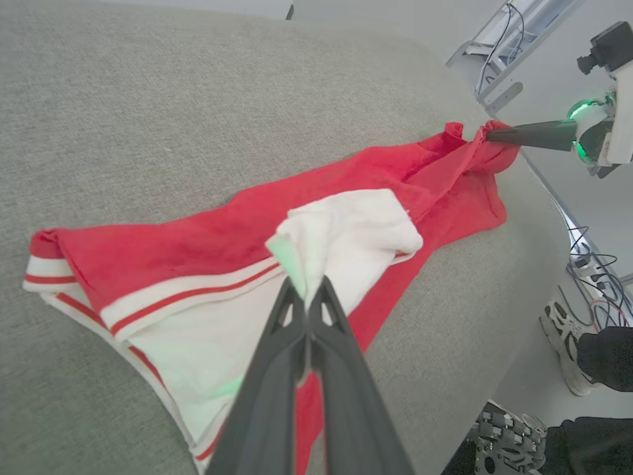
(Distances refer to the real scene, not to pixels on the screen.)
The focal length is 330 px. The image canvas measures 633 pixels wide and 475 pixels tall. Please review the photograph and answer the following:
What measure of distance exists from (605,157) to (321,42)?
33.2 cm

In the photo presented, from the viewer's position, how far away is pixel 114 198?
0.628ft

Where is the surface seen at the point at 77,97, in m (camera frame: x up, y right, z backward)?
(0.095, -0.162, -0.211)

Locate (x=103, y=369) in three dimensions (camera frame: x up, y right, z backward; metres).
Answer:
(-0.064, -0.103, -0.156)

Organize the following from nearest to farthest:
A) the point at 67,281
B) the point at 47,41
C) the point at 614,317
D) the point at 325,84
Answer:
the point at 67,281, the point at 47,41, the point at 325,84, the point at 614,317

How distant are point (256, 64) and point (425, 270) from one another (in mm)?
255

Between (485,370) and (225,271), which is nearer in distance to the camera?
(225,271)

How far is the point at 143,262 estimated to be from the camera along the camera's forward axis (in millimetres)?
169

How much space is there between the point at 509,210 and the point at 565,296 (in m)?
0.917

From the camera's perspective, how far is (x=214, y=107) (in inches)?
10.23

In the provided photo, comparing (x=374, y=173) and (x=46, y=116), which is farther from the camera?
(x=374, y=173)

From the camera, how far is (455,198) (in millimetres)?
354

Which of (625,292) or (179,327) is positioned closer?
(179,327)

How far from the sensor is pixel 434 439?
238 millimetres

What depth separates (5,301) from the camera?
14.8 centimetres

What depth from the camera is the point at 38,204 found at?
0.172 m

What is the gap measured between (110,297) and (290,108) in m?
0.222

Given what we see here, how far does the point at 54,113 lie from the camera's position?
19.9 centimetres

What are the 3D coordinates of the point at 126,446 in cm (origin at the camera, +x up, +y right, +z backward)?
(-9.7, -8.8, -15.0)

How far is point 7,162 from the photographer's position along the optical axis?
174 mm

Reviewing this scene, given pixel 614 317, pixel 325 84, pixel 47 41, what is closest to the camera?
pixel 47 41

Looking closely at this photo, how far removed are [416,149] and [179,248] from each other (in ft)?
0.868

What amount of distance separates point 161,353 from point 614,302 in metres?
1.567
